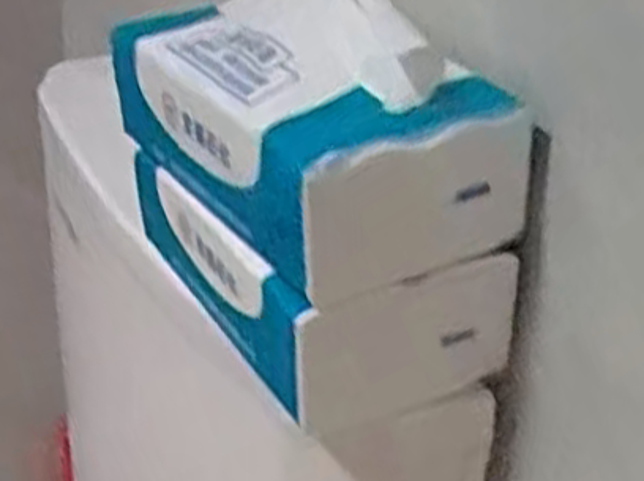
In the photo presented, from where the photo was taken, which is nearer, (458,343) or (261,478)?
(458,343)

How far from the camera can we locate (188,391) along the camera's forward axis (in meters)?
0.901

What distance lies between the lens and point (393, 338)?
418 mm

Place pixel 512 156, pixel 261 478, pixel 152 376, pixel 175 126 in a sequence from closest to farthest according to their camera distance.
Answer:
1. pixel 512 156
2. pixel 175 126
3. pixel 152 376
4. pixel 261 478

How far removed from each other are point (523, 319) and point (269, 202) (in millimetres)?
110

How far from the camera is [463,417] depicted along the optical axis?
44.5 centimetres

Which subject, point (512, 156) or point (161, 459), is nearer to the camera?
point (512, 156)

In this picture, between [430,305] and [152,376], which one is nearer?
[430,305]

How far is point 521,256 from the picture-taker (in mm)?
422

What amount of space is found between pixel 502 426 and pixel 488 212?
0.317 ft

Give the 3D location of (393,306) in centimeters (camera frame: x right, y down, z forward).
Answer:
(2.6, 2.4, 41.0)

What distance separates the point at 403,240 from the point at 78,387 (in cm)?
56.8

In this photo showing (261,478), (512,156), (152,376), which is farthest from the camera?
(261,478)

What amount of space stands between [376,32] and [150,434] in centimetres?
61.6

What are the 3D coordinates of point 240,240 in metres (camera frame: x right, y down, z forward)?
(-0.030, 0.000, 0.425)

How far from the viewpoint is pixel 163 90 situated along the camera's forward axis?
44.8 centimetres

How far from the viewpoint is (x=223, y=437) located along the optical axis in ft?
3.088

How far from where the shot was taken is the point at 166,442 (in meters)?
0.952

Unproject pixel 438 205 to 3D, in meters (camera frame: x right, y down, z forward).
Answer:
(0.040, -0.012, 0.395)

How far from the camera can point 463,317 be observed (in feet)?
1.391

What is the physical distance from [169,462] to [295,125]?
640mm

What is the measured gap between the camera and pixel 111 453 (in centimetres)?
96.8

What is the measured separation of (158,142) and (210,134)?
0.206 feet
